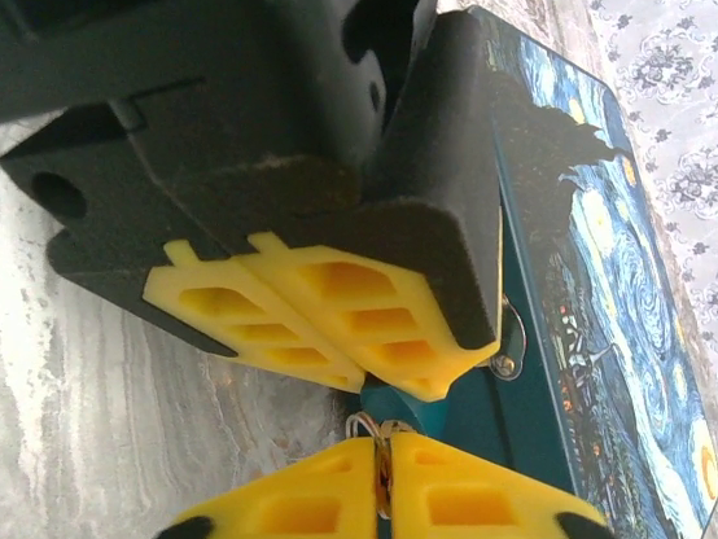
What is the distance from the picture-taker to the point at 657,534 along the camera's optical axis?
0.461 ft

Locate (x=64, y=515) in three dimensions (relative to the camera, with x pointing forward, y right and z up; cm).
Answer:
(11.8, -6.7, -5.6)

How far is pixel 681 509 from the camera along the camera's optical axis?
15.7 centimetres

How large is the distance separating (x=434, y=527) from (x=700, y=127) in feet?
1.598

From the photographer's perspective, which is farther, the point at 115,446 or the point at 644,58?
the point at 644,58

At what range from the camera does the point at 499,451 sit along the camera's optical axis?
12.0 cm

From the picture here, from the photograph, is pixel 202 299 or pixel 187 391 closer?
pixel 202 299

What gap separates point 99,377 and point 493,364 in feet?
0.321

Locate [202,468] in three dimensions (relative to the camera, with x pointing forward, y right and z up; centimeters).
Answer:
(14.0, -4.3, -5.5)

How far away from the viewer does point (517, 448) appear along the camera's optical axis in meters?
0.118

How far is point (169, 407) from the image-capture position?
138mm

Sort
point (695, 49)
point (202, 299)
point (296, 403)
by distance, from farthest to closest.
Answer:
1. point (695, 49)
2. point (296, 403)
3. point (202, 299)

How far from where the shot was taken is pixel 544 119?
15.7cm

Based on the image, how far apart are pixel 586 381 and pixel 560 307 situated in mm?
20

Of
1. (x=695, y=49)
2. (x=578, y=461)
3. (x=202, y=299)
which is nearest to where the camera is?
(x=202, y=299)

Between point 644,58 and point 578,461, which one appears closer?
point 578,461

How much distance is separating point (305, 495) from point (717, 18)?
50.4 centimetres

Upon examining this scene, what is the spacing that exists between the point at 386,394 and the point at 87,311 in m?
0.079

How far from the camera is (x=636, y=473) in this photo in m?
0.140

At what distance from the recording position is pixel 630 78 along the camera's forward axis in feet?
1.477

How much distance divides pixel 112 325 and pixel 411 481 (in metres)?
0.095

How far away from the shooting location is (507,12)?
1.081 ft

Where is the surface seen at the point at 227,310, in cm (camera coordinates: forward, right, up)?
(8.9, -2.3, -0.7)
